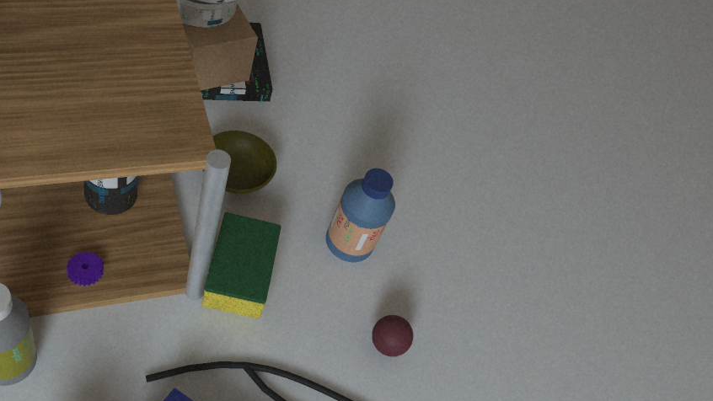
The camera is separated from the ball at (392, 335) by 29.1 inches.
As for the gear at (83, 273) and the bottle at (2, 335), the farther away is the gear.
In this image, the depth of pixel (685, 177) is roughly 41.5 inches.
